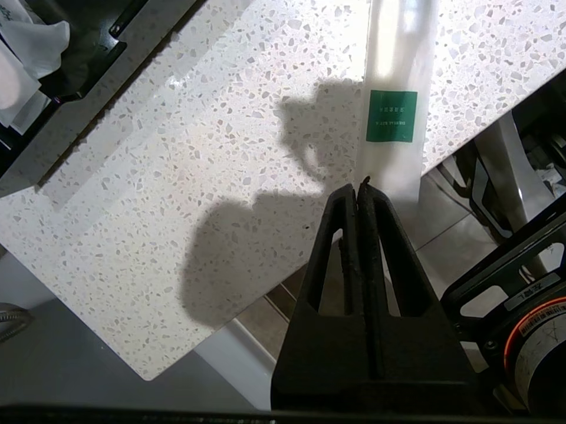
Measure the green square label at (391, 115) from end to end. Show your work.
True size ~ 2.7 cm
Edges: (389, 141), (394, 91)
Size in the image = sqrt((394 - 389)**2 + (141 - 91)**2) = 50 px
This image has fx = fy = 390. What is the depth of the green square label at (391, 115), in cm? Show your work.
Depth = focal length * true size / size in the image = 390 * 2.7 / 50 = 21.1 cm
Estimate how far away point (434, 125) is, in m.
0.22
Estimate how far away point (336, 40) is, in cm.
21.3
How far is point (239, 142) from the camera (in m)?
0.24
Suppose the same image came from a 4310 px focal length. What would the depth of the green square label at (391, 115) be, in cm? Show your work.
Depth = focal length * true size / size in the image = 4310 * 2.7 / 50 = 232.7 cm
